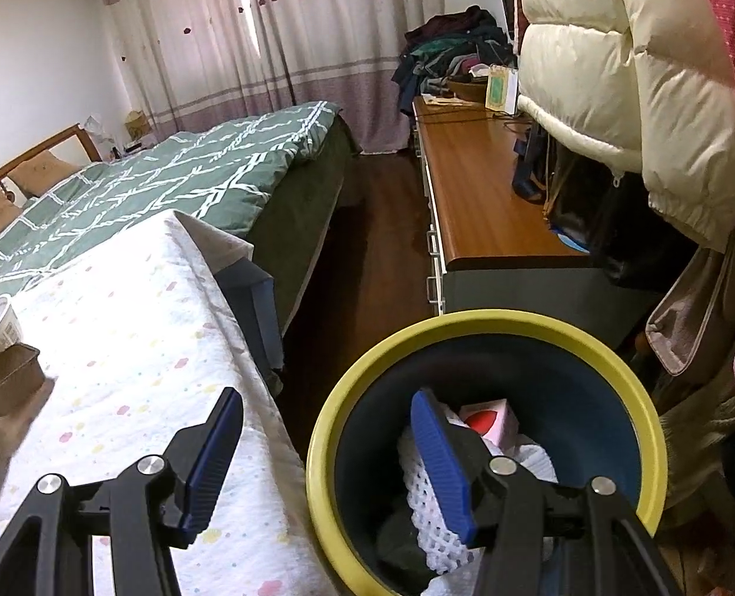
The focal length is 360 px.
wooden sideboard position in the image ... <483, 187>
